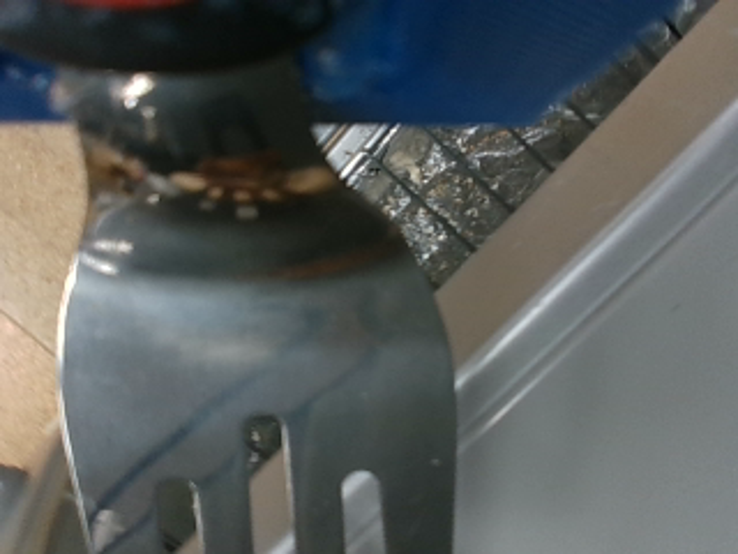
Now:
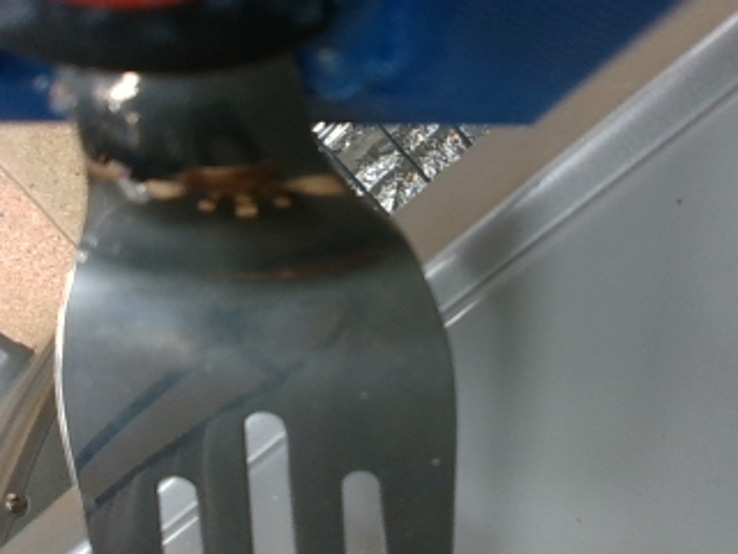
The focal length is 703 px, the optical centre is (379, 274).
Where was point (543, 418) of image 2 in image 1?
[570, 517]
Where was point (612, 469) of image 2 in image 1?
out of view
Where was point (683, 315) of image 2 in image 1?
[691, 404]
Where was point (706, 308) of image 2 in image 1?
[711, 395]
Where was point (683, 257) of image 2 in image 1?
[684, 352]
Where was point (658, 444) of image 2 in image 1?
[681, 526]
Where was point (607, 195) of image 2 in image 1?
[606, 304]
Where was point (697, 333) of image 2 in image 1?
[705, 419]
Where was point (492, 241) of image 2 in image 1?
[502, 358]
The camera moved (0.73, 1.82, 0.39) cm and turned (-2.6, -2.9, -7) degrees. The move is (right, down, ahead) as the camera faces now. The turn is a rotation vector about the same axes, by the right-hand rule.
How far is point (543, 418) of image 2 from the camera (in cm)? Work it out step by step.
Match in image 1: (570, 517)
Lens distortion: small
Corrected for the turn = (570, 517) rotated by (2.6, 2.9, 7) degrees = (576, 508)
Shift in y = 508 − 418 = 90 px
Pixels from centre = 508 − 274 = 234 px
Depth = (focal length × move down − pixels from centre × move ahead) ÷ shift = (703 × 1.82 − 234 × 0.39) ÷ 90 = (1279.46 − 91.26) ÷ 90 = 1188.2 ÷ 90 = 13.2 cm
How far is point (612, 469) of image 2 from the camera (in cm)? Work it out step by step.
Match in image 1: out of view, so can't triangulate
Depth ≈ 13.8 cm
